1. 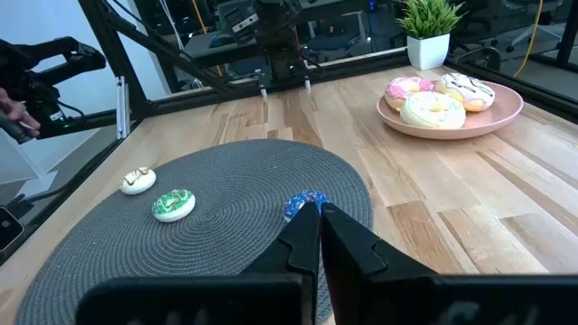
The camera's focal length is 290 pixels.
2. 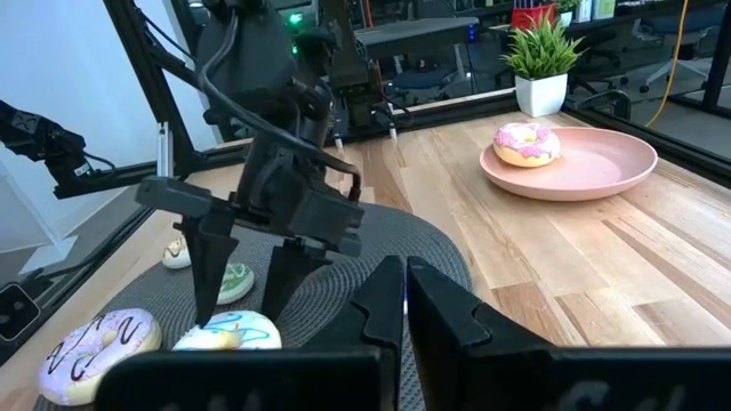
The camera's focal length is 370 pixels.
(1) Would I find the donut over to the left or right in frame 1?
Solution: right
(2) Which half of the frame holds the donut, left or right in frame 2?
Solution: right
